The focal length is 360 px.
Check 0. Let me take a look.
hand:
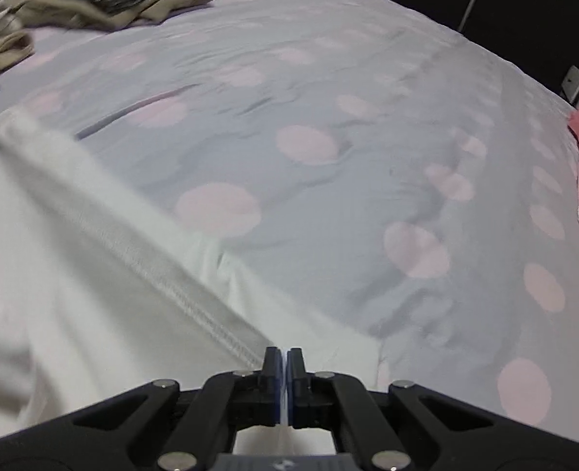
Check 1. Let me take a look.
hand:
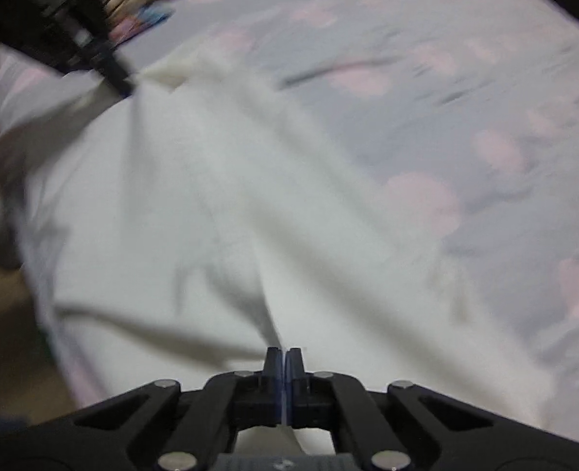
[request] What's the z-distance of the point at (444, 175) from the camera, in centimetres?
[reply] ~32.6 centimetres
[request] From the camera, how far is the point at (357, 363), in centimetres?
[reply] ~19.7 centimetres
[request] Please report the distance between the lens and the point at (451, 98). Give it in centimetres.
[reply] ~39.8 centimetres
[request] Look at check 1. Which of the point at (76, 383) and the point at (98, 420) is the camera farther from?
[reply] the point at (76, 383)
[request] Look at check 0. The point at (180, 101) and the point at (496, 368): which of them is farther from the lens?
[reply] the point at (180, 101)
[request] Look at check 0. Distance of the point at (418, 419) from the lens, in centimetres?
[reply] ~6.7 centimetres
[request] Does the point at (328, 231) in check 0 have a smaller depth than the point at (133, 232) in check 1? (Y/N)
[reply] N
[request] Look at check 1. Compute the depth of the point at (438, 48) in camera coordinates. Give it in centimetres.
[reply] ~46.8 centimetres
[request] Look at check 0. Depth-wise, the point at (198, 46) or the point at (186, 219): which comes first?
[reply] the point at (186, 219)
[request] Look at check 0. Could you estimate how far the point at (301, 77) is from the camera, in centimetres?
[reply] ~53.0 centimetres
